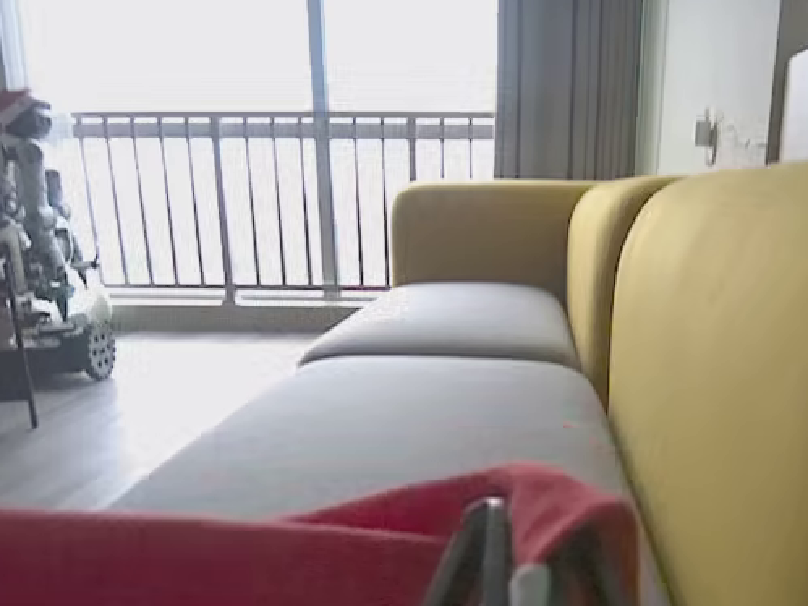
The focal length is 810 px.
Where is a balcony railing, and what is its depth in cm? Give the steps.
Location: (227, 204)
Opposite edges: (275, 114), (275, 295)
Span in the image = 295 - 114 = 181 px
True span ≈ 75.2 cm
Distance = focal length · true span / span in the image = 810 · 75.2 / 181 = 336.5 cm
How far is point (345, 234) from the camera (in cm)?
342.0
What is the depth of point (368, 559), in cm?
13.9
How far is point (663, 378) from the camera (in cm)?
77.3
